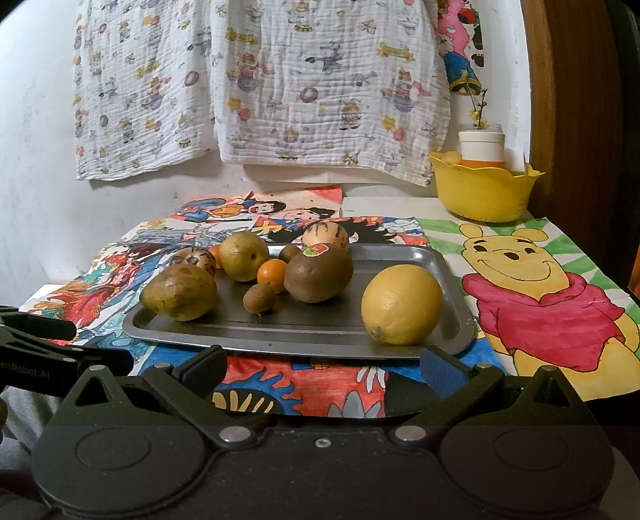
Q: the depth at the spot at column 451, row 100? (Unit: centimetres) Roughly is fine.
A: 49
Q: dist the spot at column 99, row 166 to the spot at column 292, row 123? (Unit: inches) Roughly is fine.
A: 23
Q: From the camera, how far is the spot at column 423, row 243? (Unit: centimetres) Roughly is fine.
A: 37
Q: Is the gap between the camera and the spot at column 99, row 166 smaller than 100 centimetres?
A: yes
